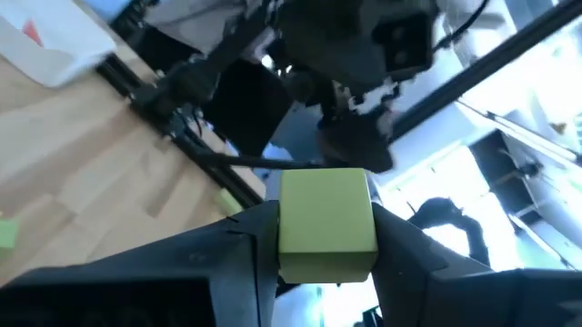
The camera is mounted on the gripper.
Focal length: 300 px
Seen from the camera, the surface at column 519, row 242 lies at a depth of 166.9 in.
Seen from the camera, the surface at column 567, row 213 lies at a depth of 149.9 in.
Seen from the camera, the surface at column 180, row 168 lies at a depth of 24.6 in.
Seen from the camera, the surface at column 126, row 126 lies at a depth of 22.1 in.
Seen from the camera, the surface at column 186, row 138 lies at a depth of 26.3 in.
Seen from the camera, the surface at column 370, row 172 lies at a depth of 7.3 in.
